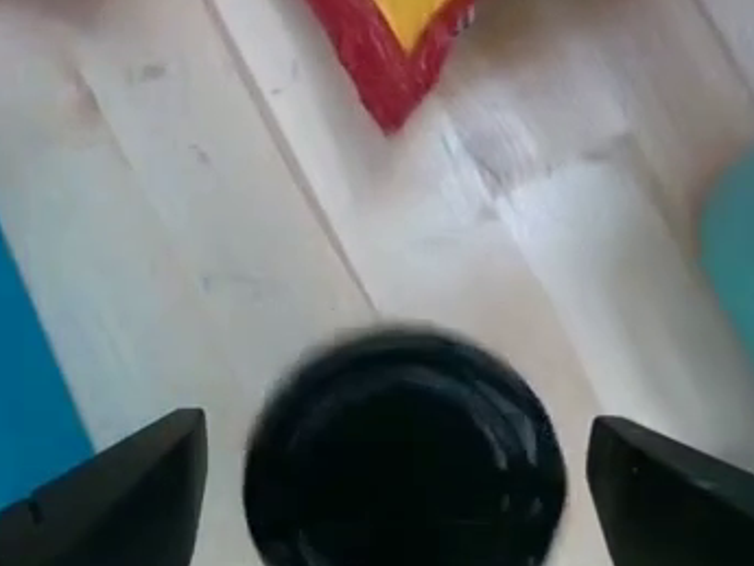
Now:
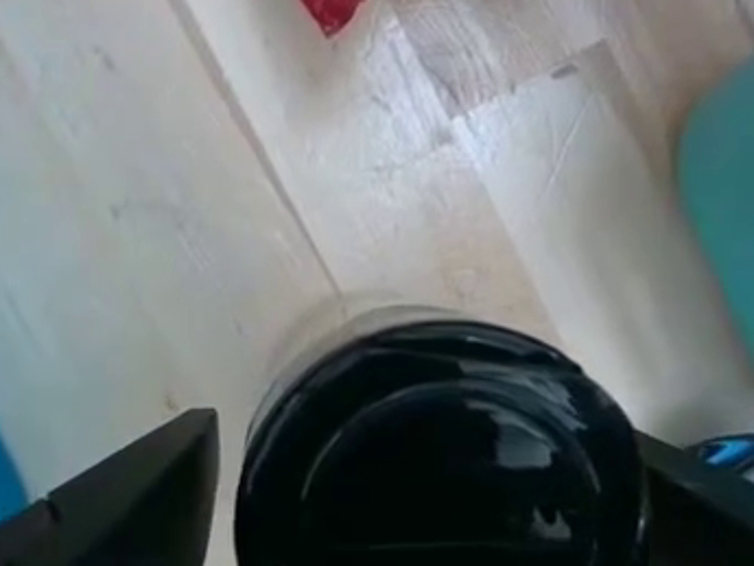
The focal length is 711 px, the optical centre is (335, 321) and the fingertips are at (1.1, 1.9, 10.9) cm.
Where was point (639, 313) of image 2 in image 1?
[669, 367]
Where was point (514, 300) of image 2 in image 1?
[554, 359]
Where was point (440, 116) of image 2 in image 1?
[484, 197]
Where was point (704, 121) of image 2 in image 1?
[720, 197]
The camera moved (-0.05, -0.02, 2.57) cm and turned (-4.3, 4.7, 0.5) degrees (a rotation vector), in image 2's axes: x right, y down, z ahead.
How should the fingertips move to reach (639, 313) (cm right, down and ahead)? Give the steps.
Match in image 1: (669, 367)
Lens distortion: small
Without the rotation = (669, 367) rotated by (4.3, -4.7, -0.5) degrees = (600, 310)
Disparity in x = 600 - 639 = -39 px
Pixels from centre = 600 - 335 = 265 px
Depth = (focal length × move right - pixels from centre × move ahead) / disparity = (711 × (-0.05) - 265 × 2.57) / (-39) = (-35.55 - 681.05) / (-39) = -716.6 / (-39) = 18.4 cm
Right of the camera = (x - centre x) × depth / focal length = (639 - 335) × 18.4 / 711 = 7.9 cm
Down from the camera = (y - centre y) × depth / focal length = (313 - 321) × 18.4 / 711 = -0.2 cm
From the fingertips = (right, down, depth) - fingertips = (7.9, -0.2, 18.4) - (1.1, 1.9, 10.9) = (6.8, -2.1, 7.5) cm
Between the fingers? no
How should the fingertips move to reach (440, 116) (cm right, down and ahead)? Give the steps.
Match in image 1: (484, 197)
Lens distortion: small
Without the rotation = (484, 197) rotated by (4.3, -4.7, -0.5) degrees = (425, 142)
Disparity in y = 142 - 116 = 26 px
Pixels from centre = 142 - 321 = -179 px
Depth = (focal length × move down - pixels from centre × move ahead) / disparity = (711 × (-0.02) - (-179) × 2.57) / 26 = (-14.22 - (-460.03)) / 26 = 445.81 / 26 = 17.1 cm
Right of the camera = (x - centre x) × depth / focal length = (440 - 335) × 17.1 / 711 = 2.5 cm
Down from the camera = (y - centre y) × depth / focal length = (116 - 321) × 17.1 / 711 = -4.9 cm
From the fingertips = (right, down, depth) - fingertips = (2.5, -4.9, 17.1) - (1.1, 1.9, 10.9) = (1.4, -6.8, 6.2) cm
Between the fingers? no
